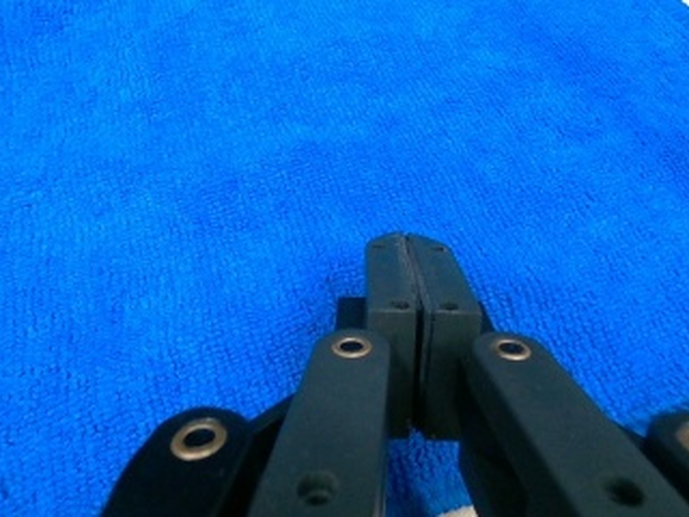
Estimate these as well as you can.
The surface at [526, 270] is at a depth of 5.1 inches.
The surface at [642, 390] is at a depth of 4.0 inches.
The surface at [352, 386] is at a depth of 2.5 inches.
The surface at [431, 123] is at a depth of 6.8 inches.
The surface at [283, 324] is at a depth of 5.0 inches.
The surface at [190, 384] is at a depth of 4.6 inches.
